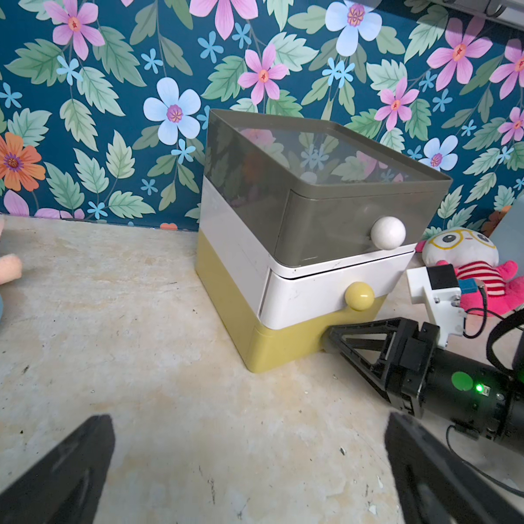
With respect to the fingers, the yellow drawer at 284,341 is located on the right.
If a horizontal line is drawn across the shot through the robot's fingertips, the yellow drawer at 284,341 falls above it.
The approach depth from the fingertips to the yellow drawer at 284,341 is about 18.1 cm.
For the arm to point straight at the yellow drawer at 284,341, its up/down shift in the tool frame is 12.2 cm down.
